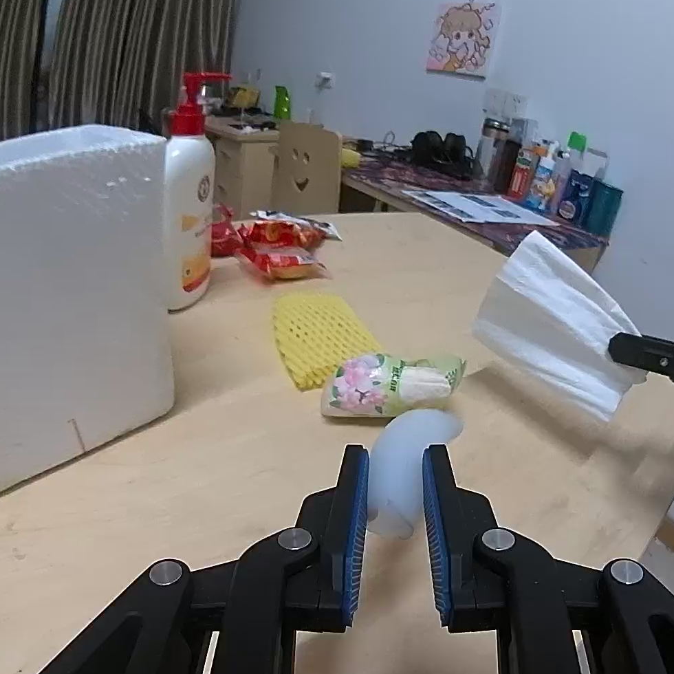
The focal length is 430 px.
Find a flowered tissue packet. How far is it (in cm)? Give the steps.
Location: (390, 386)
Edge pixels: (324, 385), (459, 385)
Size in pixels = 459 - 324 = 135 px
Physical size ≈ 8.2 cm
Distance = focal length * physical size / size in pixels = 430 * 8.2 / 135 = 26.1 cm
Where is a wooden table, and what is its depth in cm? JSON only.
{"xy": [115, 544], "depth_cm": 15.5}
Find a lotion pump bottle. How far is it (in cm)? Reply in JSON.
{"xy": [189, 207], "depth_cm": 29.2}
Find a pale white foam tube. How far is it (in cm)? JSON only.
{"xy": [410, 454], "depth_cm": 12.9}
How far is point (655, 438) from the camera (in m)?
0.313
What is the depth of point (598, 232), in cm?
103.5
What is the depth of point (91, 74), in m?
2.034
